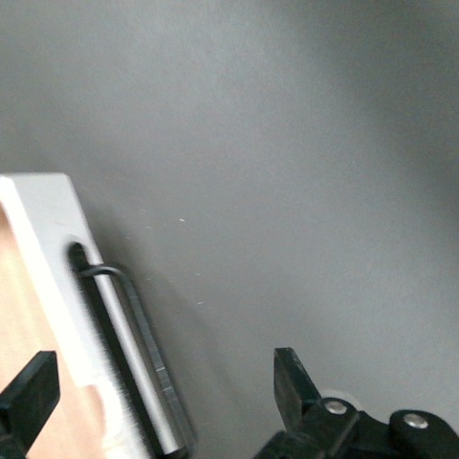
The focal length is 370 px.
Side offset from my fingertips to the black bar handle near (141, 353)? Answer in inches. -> left 1 inch
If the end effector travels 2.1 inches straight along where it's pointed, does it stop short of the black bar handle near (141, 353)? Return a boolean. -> true
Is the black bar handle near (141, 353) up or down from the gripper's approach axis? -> down
